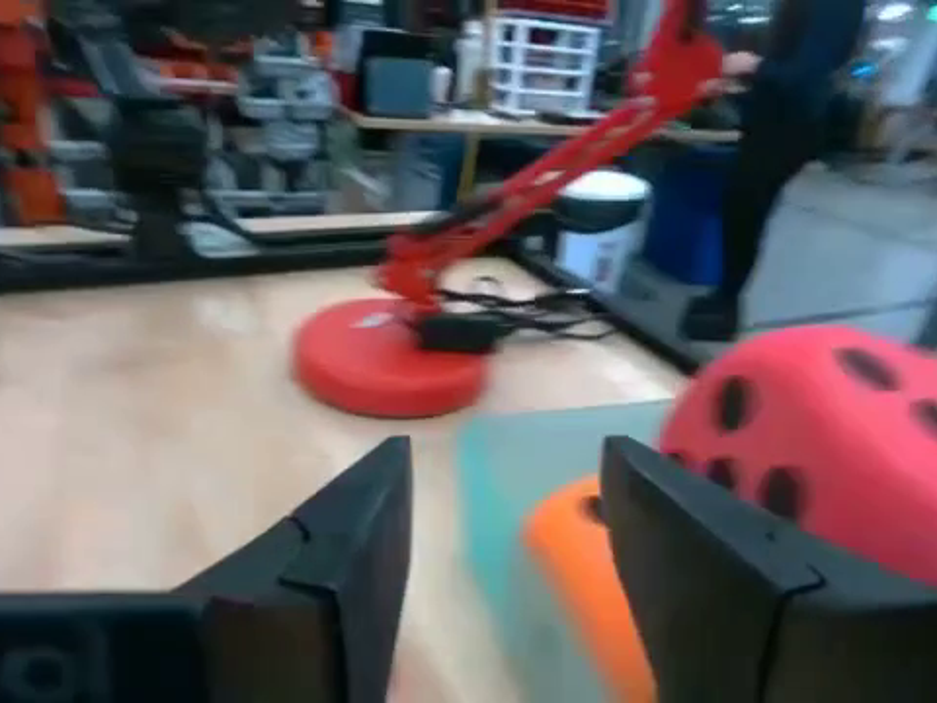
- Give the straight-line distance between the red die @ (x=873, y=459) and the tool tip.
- 9.2cm.
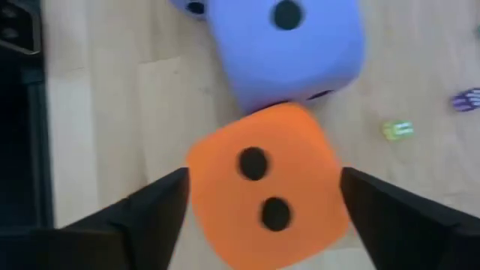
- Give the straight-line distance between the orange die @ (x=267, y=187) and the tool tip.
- 1.6cm.
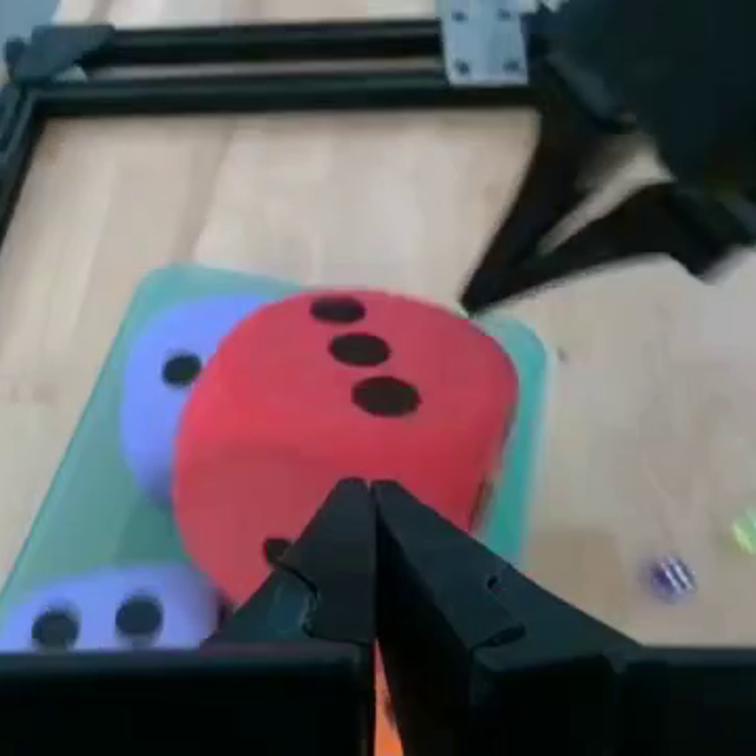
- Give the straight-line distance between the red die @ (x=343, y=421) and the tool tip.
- 5.7cm.
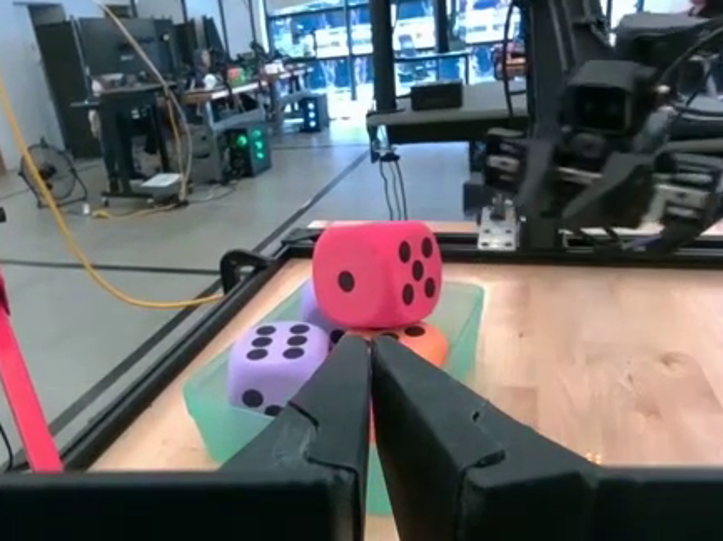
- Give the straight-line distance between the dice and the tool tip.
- 29.6cm.
